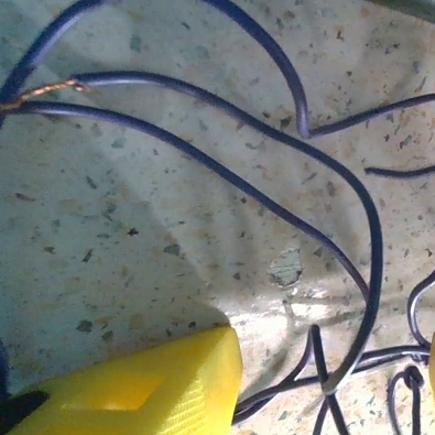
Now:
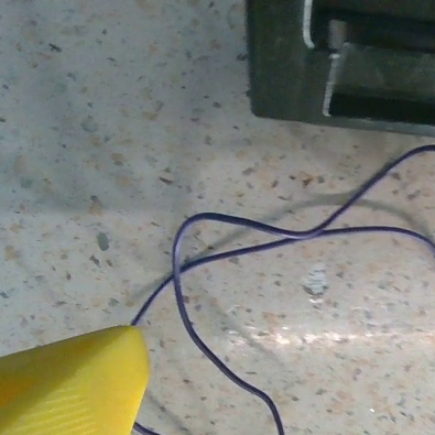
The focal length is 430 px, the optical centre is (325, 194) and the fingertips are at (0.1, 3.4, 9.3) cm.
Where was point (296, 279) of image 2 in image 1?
[264, 266]
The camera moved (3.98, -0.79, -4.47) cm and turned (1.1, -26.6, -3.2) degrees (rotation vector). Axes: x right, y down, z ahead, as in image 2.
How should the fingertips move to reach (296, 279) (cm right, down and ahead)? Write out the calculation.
In image 1: (264, 266)
Lens distortion: small
Without the rotation = (264, 266) rotated by (-1.1, 26.6, 3.2) degrees = (465, 280)
Shift in x = 465 - 296 = 169 px
Pixels from centre = 465 - 325 = 140 px
Depth = (focal length * move right - pixels from centre * move ahead) / shift = (430 * 3.98 - 140 * (-4.47)) / 169 = (1711.4 - (-625.8)) / 169 = 2337.2 / 169 = 13.8 cm
Right of the camera = (x - centre x) * depth / focal length = (296 - 325) * 13.8 / 430 = -0.9 cm
Down from the camera = (y - centre y) * depth / focal length = (279 - 194) * 13.8 / 430 = 2.7 cm
Offset = (right, down, depth) - fingertips = (-0.9, 2.7, 13.8) - (0.1, 3.4, 9.3) = (-1.0, -0.7, 4.5) cm
Would closing now pinch that exact spot? no
